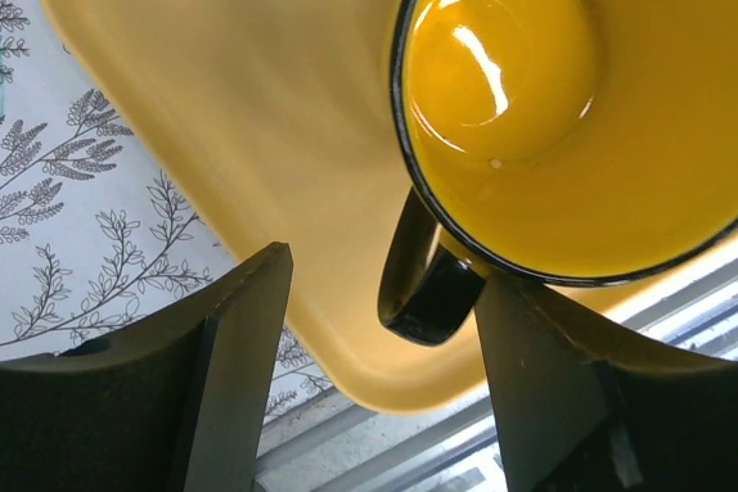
The yellow cup is positioned to the gripper's right.
To be level with the yellow cup, the gripper must still advance 0.049m.
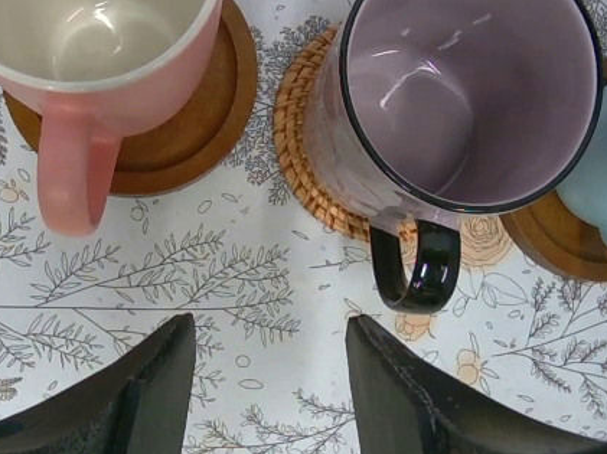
The purple cup at [456, 101] is positioned to the gripper's right.
To be level with the purple cup at [456, 101], the gripper must still advance 0.140m.
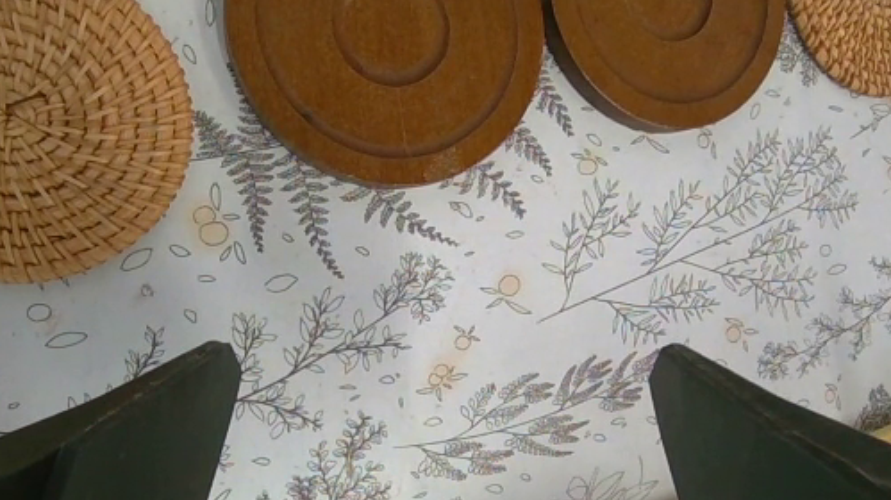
The dark wooden coaster at [386, 20] is positioned to the gripper's left.
To be level with the woven coaster at [40, 116], the gripper must still advance 0.082m.
